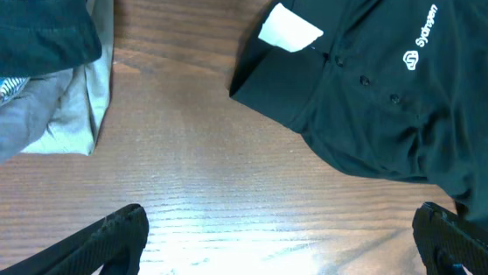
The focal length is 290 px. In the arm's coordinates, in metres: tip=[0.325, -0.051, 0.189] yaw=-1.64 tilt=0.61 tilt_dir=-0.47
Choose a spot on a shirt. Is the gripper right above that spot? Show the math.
Shirt: pixel (416, 95)
Where the gripper would land: (227, 170)
Offset right in the image: about 0.224 m
Offset up in the image: about 0.087 m
Image right, in the arm's axes = (cos(yaw), sin(yaw)) = (cos(-1.64), sin(-1.64)) = (-0.069, -0.998)
Image up, in the arm's axes = (-sin(yaw), cos(yaw)) = (0.998, -0.069)
Move = offset right * image right + offset up * image up = 0.224 * (-0.069, -0.998) + 0.087 * (0.998, -0.069) = (0.071, -0.230) m
New position = tip + move = (0.325, -0.051) + (0.071, -0.230) = (0.396, -0.281) m
Distance to move = sqrt(0.071^2 + (-0.230)^2) = 0.241 m
Lined up (within 0.02 m)? 0.241 >= 0.02, so no
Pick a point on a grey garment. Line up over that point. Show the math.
Grey garment: pixel (26, 113)
Where the gripper would land: (227, 170)
Offset right in the image: about -0.148 m
Offset up in the image: about 0.046 m
Image right, in the arm's axes = (cos(yaw), sin(yaw)) = (cos(-1.64), sin(-1.64)) = (-0.069, -0.998)
Image up, in the arm's axes = (-sin(yaw), cos(yaw)) = (0.998, -0.069)
Move = offset right * image right + offset up * image up = -0.148 * (-0.069, -0.998) + 0.046 * (0.998, -0.069) = (0.056, 0.145) m
New position = tip + move = (0.325, -0.051) + (0.056, 0.145) = (0.381, 0.094) m
Distance to move = sqrt(0.056^2 + 0.145^2) = 0.155 m
Lined up before the move (within 0.02 m)? 0.155 >= 0.02, so no
